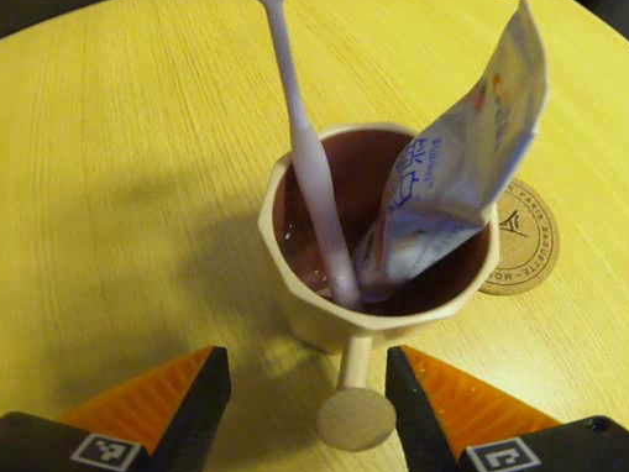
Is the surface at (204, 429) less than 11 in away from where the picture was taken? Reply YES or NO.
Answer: YES
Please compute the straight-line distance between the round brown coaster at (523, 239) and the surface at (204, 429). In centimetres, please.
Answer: 21 cm
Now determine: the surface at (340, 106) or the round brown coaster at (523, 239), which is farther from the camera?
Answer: the surface at (340, 106)
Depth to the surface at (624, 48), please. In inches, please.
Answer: 14 in
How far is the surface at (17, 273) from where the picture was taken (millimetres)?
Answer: 190 mm
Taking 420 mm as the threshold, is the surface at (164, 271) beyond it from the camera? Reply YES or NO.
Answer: NO
